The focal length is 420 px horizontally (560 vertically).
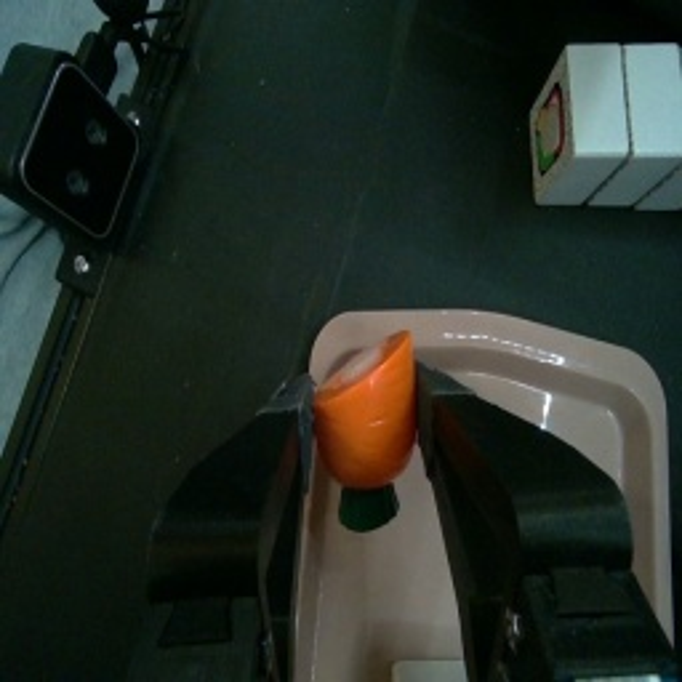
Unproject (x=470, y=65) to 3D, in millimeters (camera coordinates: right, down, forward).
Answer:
(66, -105, 210)

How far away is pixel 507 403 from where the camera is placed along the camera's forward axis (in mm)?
180

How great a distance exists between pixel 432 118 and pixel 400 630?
0.18 m

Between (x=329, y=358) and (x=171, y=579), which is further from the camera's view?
(x=329, y=358)

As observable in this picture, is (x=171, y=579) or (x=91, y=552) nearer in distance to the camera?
(x=171, y=579)

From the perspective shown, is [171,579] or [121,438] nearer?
[171,579]

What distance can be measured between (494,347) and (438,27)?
0.13 metres

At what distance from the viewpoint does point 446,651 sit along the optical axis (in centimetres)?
17.0

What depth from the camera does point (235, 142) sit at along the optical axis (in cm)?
20.6

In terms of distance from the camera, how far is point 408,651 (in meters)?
0.17

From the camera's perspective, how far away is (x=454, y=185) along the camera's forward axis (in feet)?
0.65

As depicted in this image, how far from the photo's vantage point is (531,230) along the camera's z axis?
19.4cm

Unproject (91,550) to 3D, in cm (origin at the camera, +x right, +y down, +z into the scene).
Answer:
(-10.8, 6.8, 18.0)

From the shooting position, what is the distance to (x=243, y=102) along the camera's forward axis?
8.27 inches

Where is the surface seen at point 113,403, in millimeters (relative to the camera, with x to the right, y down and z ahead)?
(-103, 21, 188)

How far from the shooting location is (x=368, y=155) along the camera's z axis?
203 millimetres

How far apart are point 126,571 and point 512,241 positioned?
20.5cm

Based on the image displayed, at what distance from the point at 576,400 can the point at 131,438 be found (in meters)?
0.20

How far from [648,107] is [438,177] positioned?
83mm

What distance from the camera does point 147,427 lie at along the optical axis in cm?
18.6

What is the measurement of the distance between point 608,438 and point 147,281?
212 millimetres
